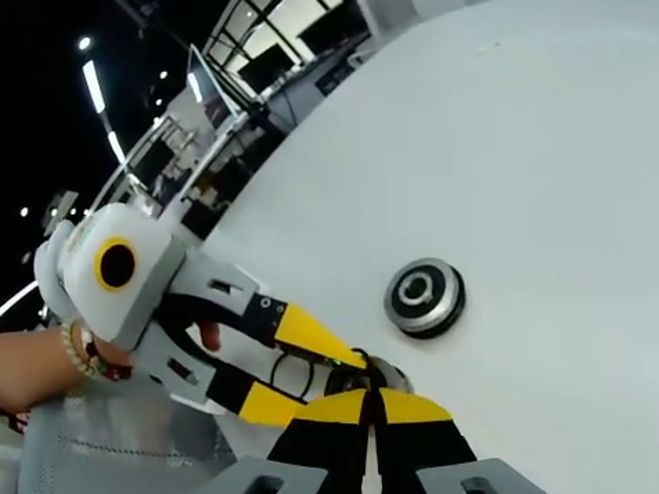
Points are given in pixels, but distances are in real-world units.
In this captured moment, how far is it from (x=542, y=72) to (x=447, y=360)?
30.9 centimetres

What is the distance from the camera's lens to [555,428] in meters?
0.074

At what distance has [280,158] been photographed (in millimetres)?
584

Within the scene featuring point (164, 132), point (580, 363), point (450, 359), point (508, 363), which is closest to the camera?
point (580, 363)

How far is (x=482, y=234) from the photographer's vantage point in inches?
6.28

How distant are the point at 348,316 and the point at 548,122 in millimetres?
220

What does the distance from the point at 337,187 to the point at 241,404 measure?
252 mm

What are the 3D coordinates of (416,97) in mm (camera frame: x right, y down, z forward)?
(114, -208, 354)

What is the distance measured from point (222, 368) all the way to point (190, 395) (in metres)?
0.025

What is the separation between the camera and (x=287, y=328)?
140mm

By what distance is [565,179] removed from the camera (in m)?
0.136

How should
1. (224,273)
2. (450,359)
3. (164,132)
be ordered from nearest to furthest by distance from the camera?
(450,359) < (224,273) < (164,132)

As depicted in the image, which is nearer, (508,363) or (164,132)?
(508,363)

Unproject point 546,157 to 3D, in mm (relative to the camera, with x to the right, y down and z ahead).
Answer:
(148, -64, 155)

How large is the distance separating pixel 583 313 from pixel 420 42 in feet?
2.502

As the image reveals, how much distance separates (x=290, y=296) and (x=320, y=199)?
12.7 cm

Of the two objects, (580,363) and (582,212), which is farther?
(582,212)

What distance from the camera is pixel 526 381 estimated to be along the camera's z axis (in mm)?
96

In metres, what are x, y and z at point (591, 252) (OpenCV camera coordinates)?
(0.130, 0.003, 0.103)

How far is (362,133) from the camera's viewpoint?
382 millimetres

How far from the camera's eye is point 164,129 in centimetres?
451.3

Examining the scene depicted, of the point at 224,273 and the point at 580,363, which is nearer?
the point at 580,363

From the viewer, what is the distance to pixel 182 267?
0.542 feet
